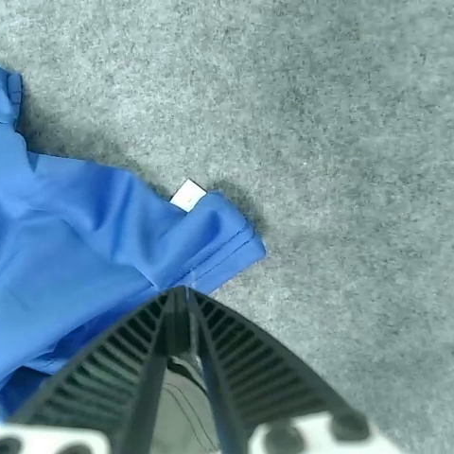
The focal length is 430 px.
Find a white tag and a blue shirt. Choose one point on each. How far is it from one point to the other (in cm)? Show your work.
White tag: pixel (186, 196), depth ≈ 23.2 cm
Blue shirt: pixel (34, 246), depth ≈ 21.4 cm
Offset in the image plane ≈ 8.0 cm
Depth offset = 23.2 - 21.4 = 1.8 cm
Straight-line distance = sqrt(offset in the image plane^2 + depth offset^2) = sqrt(8.0^2 + 1.8^2) = 8.2 cm
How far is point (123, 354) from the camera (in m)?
0.099
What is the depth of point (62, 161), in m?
0.206
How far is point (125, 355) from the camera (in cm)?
9.9
